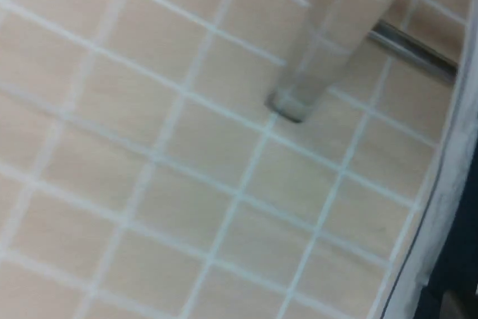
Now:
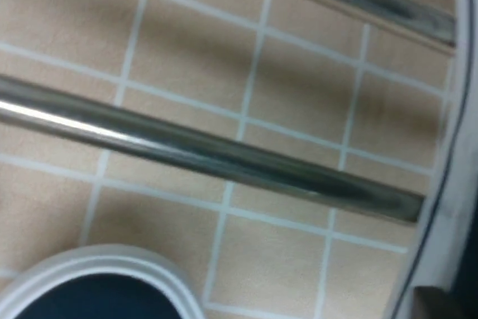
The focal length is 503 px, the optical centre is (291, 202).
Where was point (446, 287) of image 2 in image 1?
on the gripper
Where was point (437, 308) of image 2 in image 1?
on the gripper
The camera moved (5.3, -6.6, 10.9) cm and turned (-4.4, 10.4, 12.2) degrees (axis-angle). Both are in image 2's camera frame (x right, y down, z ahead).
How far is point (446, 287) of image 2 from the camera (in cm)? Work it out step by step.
Match in image 1: it moves with the camera, so can't triangulate
Depth: about 11.2 cm
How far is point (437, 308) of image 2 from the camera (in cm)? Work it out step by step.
Match in image 1: it moves with the camera, so can't triangulate
Depth: about 10.4 cm
